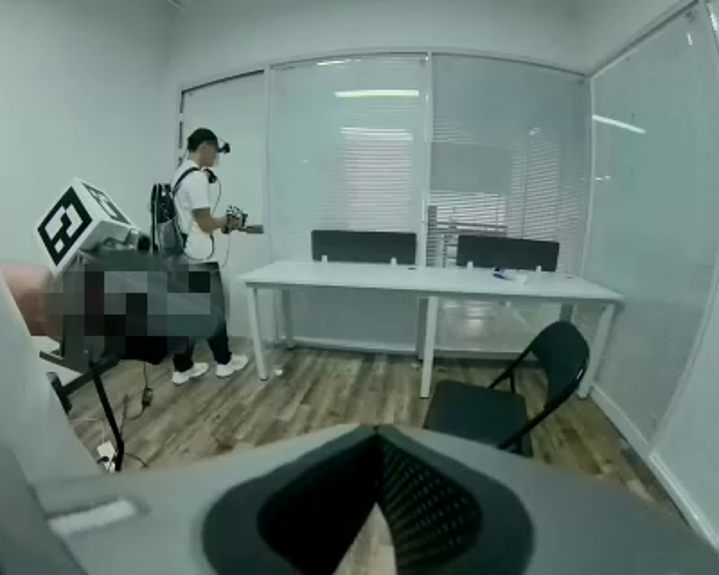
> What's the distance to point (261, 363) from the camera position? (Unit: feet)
The range from the camera to point (261, 363) is 5.9 feet.
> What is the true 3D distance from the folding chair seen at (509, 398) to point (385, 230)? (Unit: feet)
Measured point to point, the folding chair seen at (509, 398) and point (385, 230) are 4.6 feet apart.
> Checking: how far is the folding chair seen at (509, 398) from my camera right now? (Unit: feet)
By my estimate, the folding chair seen at (509, 398) is 3.3 feet from the camera.
